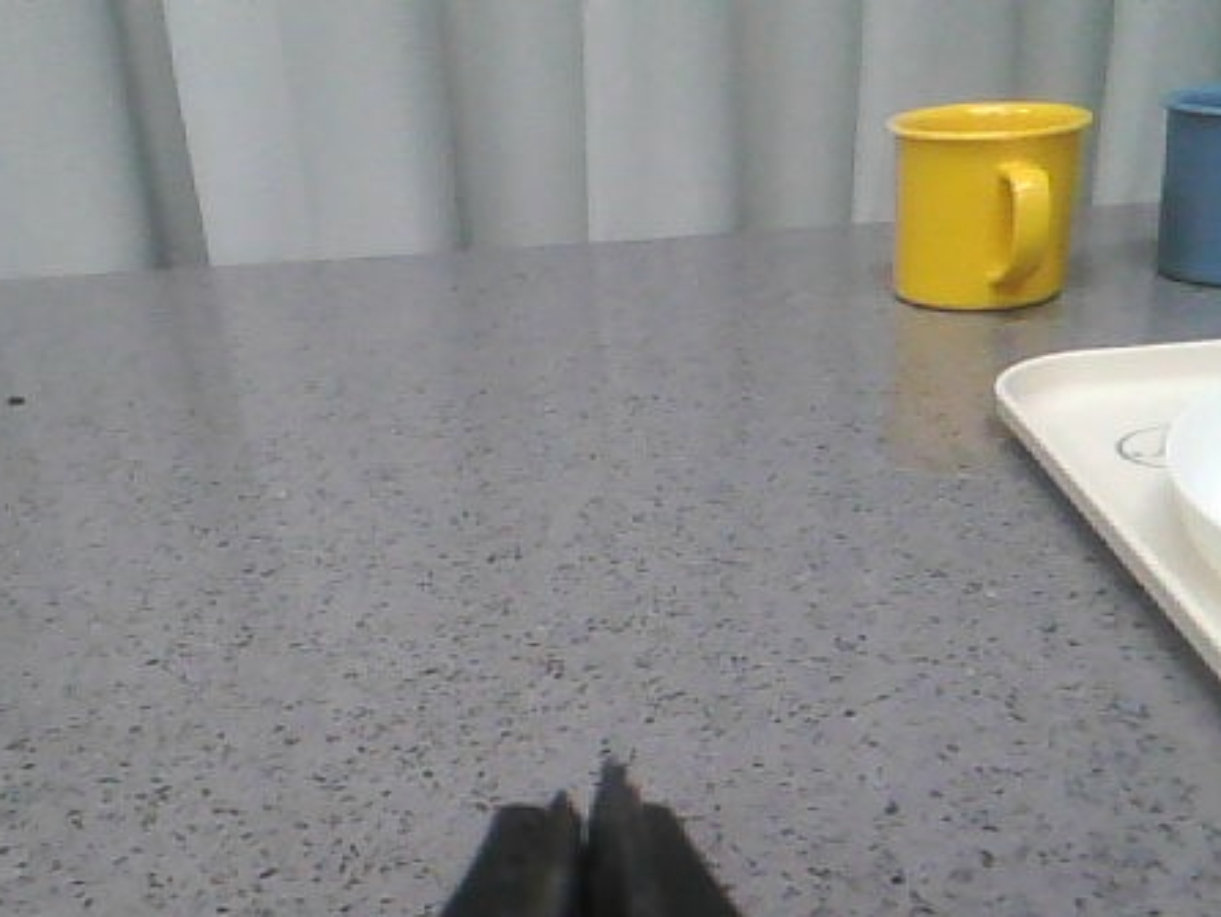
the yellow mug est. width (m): 0.07
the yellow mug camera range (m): 0.51
